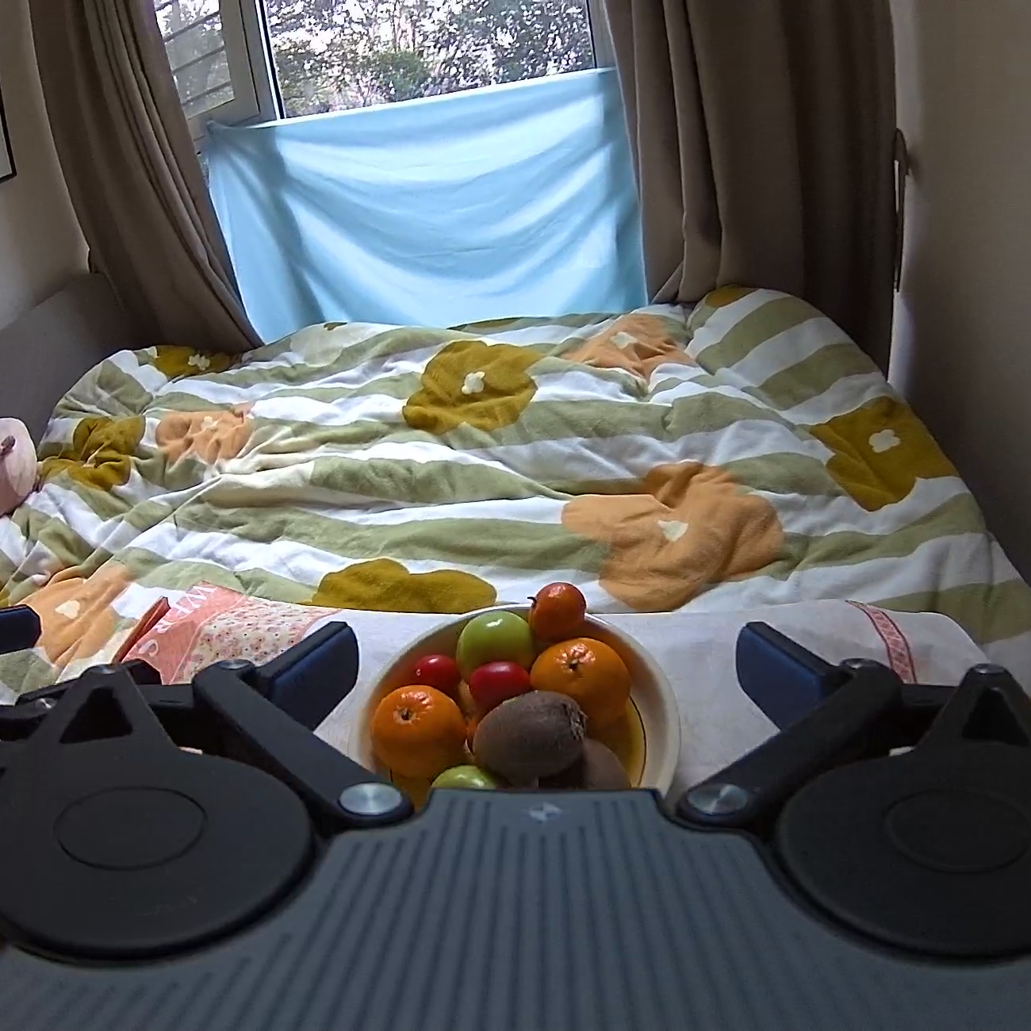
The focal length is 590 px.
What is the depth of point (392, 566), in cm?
75.9
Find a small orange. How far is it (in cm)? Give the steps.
Position in the image: (558, 611)
Opposite edges: (529, 622), (585, 603)
Apparent span = √((585 − 529)² + (622 − 603)²) = 59 px
Physical span ≈ 3.8 cm
Depth = focal length × physical span ÷ apparent span = 590 × 3.8 ÷ 59 = 38.0 cm
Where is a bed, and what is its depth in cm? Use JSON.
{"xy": [503, 469], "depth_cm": 88.2}
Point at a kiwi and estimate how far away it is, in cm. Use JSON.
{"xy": [530, 734], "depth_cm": 28.1}
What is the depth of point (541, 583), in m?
0.699
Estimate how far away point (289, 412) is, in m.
1.089
